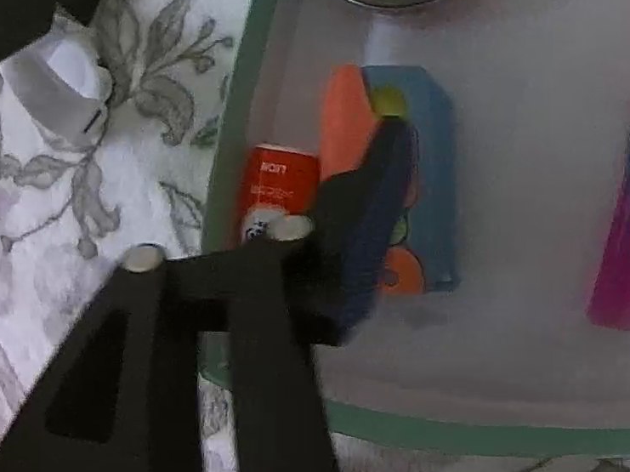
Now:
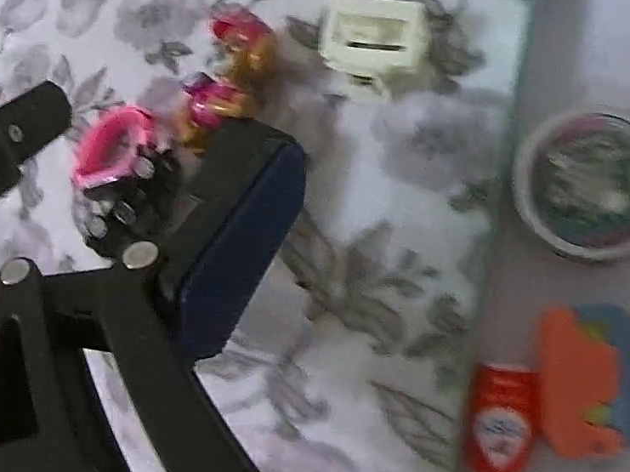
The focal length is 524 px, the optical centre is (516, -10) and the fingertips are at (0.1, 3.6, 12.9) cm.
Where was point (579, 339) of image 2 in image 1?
[364, 109]
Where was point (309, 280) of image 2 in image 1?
[113, 61]
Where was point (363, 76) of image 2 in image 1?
out of view
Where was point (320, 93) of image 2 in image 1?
out of view
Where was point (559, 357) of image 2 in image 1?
[337, 133]
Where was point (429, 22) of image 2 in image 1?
out of view
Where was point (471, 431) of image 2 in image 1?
[236, 238]
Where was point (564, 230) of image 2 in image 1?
out of view
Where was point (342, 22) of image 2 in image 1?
out of view
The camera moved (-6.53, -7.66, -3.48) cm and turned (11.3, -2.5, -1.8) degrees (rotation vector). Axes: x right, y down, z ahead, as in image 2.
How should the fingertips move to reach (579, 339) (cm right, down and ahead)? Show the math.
In image 1: (364, 109)
Lens distortion: too large to triangulate
Depth by eye ≈ 17.5 cm
Right of the camera ≈ 2.5 cm
Down from the camera ≈ 13.9 cm
Offset = (right, down, depth) - fingertips = (2.5, 13.9, 17.5) - (0.1, 3.6, 12.9) = (2.4, 10.3, 4.6) cm
Between the fingers? no
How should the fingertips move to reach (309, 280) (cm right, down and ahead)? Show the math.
In image 1: (113, 61)
Lens distortion: too large to triangulate
Depth by eye ≈ 20.4 cm
Right of the camera ≈ -9.7 cm
Down from the camera ≈ 13.5 cm
Offset = (right, down, depth) - fingertips = (-9.7, 13.5, 20.4) - (0.1, 3.6, 12.9) = (-9.8, 9.9, 7.5) cm
Between the fingers? no
